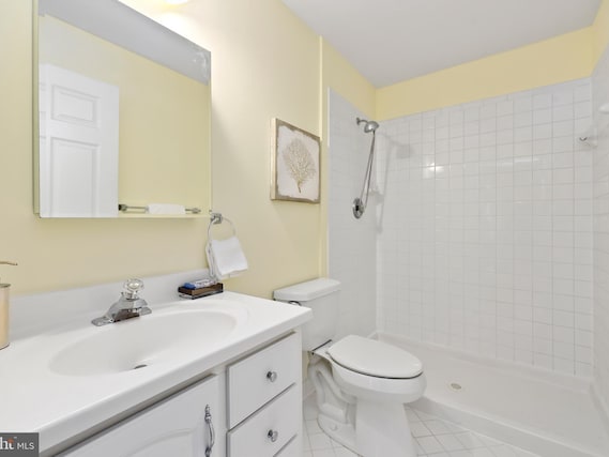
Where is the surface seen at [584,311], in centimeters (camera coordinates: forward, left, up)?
(176, -170, -50)

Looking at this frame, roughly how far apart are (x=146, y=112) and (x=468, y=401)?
207 cm

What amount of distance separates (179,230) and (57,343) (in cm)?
49

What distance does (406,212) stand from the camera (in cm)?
238

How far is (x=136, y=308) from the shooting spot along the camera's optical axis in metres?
0.84

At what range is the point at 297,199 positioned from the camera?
1.58m

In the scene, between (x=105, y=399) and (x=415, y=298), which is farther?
(x=415, y=298)

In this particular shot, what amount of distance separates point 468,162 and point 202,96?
6.10 ft

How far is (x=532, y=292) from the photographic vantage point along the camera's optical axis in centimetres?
191

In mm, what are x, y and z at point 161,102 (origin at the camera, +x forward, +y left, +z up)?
(1003, 487, 430)

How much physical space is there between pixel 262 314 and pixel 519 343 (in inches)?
77.6

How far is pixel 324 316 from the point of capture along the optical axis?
1.53m

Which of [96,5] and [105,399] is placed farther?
[96,5]

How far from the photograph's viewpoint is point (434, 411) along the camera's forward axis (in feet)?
5.30

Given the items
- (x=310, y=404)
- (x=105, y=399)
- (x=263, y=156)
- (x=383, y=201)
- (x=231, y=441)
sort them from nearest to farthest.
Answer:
(x=105, y=399) < (x=231, y=441) < (x=263, y=156) < (x=310, y=404) < (x=383, y=201)

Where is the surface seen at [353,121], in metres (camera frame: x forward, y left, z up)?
(2.14, -0.36, 0.78)

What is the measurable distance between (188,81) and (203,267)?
689mm

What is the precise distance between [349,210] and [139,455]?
1.79 m

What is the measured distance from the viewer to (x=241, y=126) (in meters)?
1.30

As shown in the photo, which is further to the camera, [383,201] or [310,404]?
[383,201]

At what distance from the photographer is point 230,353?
650 millimetres

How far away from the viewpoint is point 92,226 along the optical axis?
850 mm

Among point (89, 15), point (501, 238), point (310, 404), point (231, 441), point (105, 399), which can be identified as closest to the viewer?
point (105, 399)
